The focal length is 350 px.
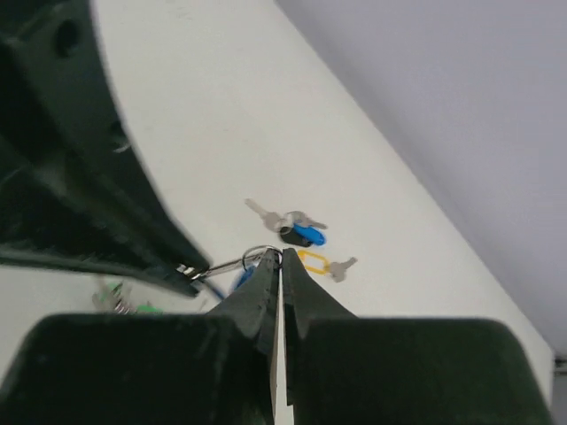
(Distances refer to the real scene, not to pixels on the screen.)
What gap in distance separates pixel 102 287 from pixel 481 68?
23.02 inches

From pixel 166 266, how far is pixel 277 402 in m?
0.063

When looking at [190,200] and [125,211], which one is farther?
[190,200]

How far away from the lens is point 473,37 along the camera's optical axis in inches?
20.08

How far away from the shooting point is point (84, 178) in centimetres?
9.1

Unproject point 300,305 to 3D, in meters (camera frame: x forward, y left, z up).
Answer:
(0.086, -0.004, -0.022)

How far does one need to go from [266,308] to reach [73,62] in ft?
0.225

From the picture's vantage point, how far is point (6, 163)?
0.218ft

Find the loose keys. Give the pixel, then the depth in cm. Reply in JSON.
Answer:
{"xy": [301, 234], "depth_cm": 42.3}

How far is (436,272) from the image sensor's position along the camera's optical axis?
54.3 centimetres

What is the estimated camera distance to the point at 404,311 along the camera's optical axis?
0.466m

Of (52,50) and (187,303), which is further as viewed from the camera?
(187,303)

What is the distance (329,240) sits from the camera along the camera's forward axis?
1.475 ft

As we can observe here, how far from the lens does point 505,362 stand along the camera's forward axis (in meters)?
0.032

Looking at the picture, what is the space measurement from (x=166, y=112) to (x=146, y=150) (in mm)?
62

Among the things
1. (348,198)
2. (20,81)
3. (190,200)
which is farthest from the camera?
(348,198)

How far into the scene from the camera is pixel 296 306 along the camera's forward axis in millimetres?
84

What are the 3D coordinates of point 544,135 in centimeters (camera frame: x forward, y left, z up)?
(51.4, -39.1, 11.9)
